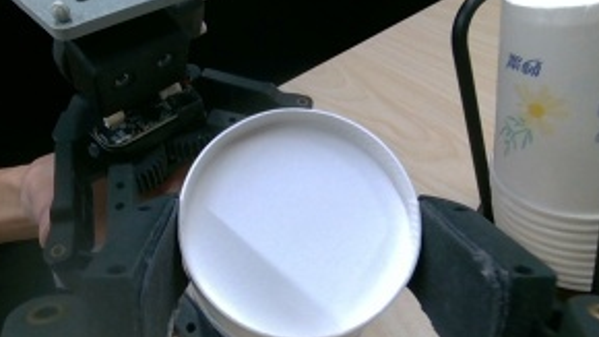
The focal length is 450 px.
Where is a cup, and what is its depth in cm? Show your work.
Position in the image: (296, 226)
Opposite edges: (207, 145), (377, 315)
Apparent size = √((377 - 207)² + (315 - 145)²) = 240 px
Physical size ≈ 4.7 cm
Distance = focal length × physical size / apparent size = 450 × 4.7 / 240 = 8.8 cm
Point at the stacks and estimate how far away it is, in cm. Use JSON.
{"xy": [583, 108], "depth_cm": 14.6}
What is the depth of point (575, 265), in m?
0.185
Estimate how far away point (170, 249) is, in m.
0.087
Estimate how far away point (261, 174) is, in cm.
9.4
